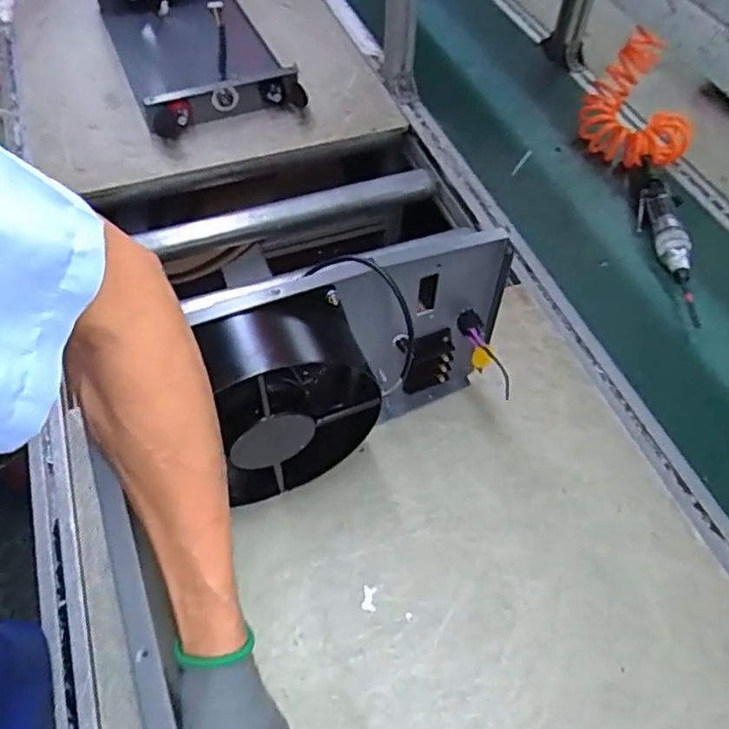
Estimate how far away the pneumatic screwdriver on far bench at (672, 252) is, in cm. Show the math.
Opposite edges: (645, 184), (700, 326)
True size ≈ 20.9 cm
Size in pixels = √((700 − 645)² + (326 − 184)²) = 152 px
Focal length ≈ 640 px
Depth = focal length × true size / size in pixels = 640 × 20.9 / 152 = 88.0 cm
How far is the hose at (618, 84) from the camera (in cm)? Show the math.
Opposite edges: (636, 27), (635, 168)
True size ≈ 21.7 cm
Size in pixels = √((636 − 635)² + (168 − 27)²) = 141 px
Depth = focal length × true size / size in pixels = 640 × 21.7 / 141 = 98.5 cm
